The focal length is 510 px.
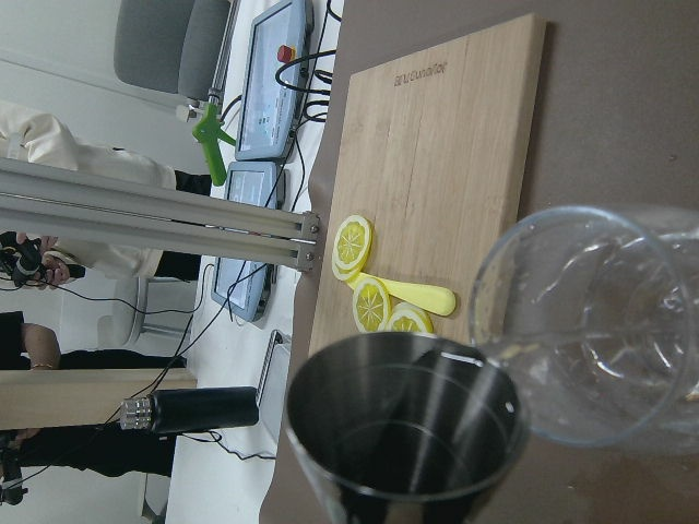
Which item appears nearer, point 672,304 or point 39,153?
point 672,304

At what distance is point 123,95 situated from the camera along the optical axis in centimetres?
225.3

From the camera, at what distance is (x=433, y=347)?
215 millimetres

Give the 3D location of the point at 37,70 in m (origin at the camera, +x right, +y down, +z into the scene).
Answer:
(-1.283, -0.800, 2.075)

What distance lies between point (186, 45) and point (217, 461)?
5.417ft

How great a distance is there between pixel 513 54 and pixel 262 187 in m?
0.62

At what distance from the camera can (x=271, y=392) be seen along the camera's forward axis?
82.3 centimetres

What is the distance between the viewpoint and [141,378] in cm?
113.4

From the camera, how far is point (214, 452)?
3.517 feet

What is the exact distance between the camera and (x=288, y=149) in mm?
918

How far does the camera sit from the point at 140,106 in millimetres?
2294

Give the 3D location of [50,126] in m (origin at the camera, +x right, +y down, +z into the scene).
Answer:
(-0.757, -0.352, 1.281)

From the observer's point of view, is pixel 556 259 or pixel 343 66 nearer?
pixel 556 259

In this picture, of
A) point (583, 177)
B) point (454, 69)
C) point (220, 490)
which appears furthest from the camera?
point (220, 490)

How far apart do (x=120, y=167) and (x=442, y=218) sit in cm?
122.0

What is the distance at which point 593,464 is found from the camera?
317 millimetres

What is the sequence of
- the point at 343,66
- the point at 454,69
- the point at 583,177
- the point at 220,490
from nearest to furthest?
1. the point at 583,177
2. the point at 454,69
3. the point at 343,66
4. the point at 220,490

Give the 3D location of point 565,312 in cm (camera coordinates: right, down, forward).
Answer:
(6.9, 1.5, 16.2)

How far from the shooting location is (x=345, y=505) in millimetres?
166

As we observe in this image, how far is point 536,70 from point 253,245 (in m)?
0.34

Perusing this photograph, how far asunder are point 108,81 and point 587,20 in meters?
2.31

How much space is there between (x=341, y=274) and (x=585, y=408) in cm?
38.3

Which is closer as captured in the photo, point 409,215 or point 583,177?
point 583,177
